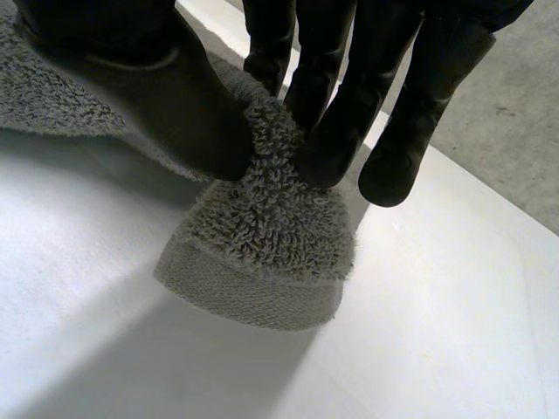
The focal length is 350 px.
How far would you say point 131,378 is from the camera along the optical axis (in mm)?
136

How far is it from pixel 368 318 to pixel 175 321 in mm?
120

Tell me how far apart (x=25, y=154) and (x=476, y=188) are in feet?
1.895

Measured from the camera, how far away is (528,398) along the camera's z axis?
0.755 feet

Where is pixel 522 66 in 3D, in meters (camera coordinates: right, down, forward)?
(0.374, -0.213, 0.518)

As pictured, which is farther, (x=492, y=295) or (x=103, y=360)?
(x=492, y=295)

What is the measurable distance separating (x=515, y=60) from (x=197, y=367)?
61.8 cm

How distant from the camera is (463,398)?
20.5 centimetres

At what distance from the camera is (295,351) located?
0.176 meters

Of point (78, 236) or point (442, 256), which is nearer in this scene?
point (78, 236)

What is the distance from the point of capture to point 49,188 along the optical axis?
17.8 cm

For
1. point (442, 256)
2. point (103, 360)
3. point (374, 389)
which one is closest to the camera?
point (103, 360)

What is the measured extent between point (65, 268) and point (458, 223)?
15.14 inches

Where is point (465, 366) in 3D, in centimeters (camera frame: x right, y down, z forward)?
(12.5, 10.6, 22.5)

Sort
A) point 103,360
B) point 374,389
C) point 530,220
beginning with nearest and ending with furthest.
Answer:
1. point 103,360
2. point 374,389
3. point 530,220

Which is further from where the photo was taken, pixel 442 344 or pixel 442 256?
pixel 442 256

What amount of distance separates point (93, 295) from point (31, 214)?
0.174 ft

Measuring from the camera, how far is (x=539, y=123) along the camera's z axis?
0.534 metres

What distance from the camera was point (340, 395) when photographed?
17.0 centimetres

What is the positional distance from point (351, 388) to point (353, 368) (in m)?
0.010

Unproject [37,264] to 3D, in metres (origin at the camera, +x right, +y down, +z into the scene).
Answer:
(-0.105, 0.025, 0.149)

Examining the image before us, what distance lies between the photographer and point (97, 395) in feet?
0.420

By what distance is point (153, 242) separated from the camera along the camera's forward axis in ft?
0.602
